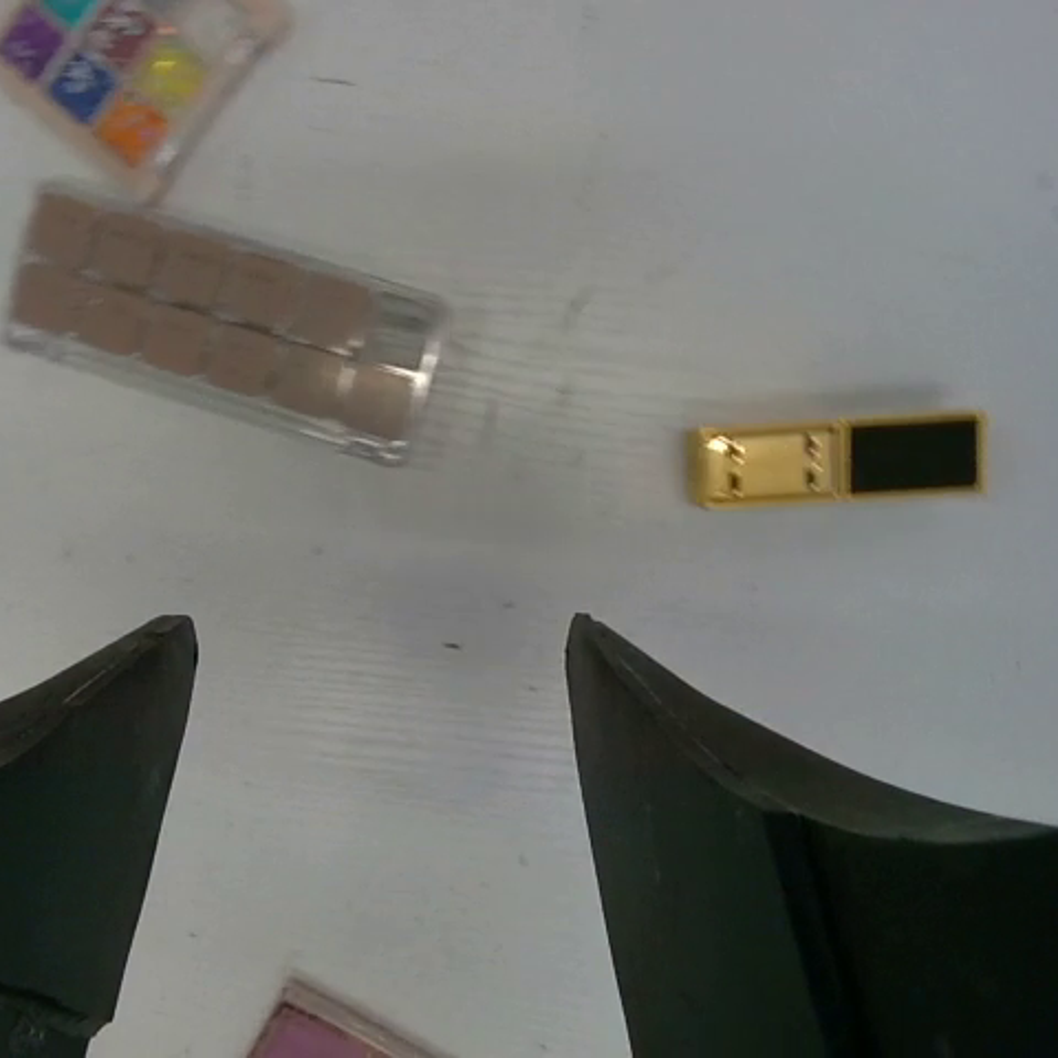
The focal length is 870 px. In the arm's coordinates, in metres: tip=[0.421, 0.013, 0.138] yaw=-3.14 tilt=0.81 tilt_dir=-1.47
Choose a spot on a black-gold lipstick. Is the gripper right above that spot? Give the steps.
Black-gold lipstick: pixel (838, 459)
Spot straight below the gripper: (432, 566)
Error right in the picture ≈ 0.111 m
Error up in the picture ≈ 0.034 m
Picture right, in the arm's axes = (cos(yaw), sin(yaw)) = (cos(-3.14), sin(-3.14)) = (-1.000, -0.002)
Picture up, in the arm's axes = (-sin(yaw), cos(yaw)) = (0.002, -1.000)
Move = error right · picture right + error up · picture up = 0.111 · (-1.000, -0.002) + 0.034 · (0.002, -1.000) = (-0.111, -0.034) m
New position = tip + move = (0.421, 0.013) + (-0.111, -0.034) = (0.310, -0.021) m
Distance to move = √((-0.111)² + (-0.034)²) = 0.116 m
Lined up (within 0.02 m)? 0.116 ≥ 0.02, so no
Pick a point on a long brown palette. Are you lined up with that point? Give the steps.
Long brown palette: pixel (228, 325)
Spot straight below the gripper: (432, 566)
Error right in the picture ≈ -0.061 m
Error up in the picture ≈ 0.072 m
Picture right, in the arm's axes = (cos(yaw), sin(yaw)) = (cos(-3.14), sin(-3.14)) = (-1.000, -0.002)
Picture up, in the arm's axes = (-sin(yaw), cos(yaw)) = (0.002, -1.000)
Move = error right · picture right + error up · picture up = -0.061 · (-1.000, -0.002) + 0.072 · (0.002, -1.000) = (0.061, -0.072) m
New position = tip + move = (0.421, 0.013) + (0.061, -0.072) = (0.482, -0.059) m
Distance to move = √(0.061² + (-0.072)²) = 0.094 m
Lined up (within 0.02 m)? 0.094 ≥ 0.02, so no
